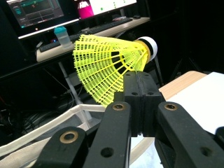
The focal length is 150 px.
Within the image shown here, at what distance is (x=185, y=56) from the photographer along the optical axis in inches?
50.46

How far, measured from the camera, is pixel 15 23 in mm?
1319

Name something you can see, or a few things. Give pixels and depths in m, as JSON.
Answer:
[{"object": "monitors", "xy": [35, 10], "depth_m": 1.336}]

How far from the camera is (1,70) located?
1513 mm

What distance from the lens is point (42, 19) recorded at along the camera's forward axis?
1.378 m

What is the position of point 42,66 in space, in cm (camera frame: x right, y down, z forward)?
(-42.3, -10.9, 97.0)

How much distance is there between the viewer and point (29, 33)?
54.25 inches

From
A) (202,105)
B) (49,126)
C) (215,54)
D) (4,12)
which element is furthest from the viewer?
(4,12)

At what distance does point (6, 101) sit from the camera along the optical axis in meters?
1.688

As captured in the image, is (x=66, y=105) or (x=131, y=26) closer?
(x=131, y=26)

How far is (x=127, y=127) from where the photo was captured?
6.1cm

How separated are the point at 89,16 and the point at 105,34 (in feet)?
1.405

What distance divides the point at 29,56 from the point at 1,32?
0.262m

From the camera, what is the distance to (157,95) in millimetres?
81

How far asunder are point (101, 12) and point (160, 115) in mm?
1599

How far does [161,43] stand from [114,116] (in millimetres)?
1331

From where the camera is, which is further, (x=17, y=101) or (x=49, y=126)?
(x=17, y=101)

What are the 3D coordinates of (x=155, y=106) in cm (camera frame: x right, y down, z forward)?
(2.4, 1.3, 8.2)
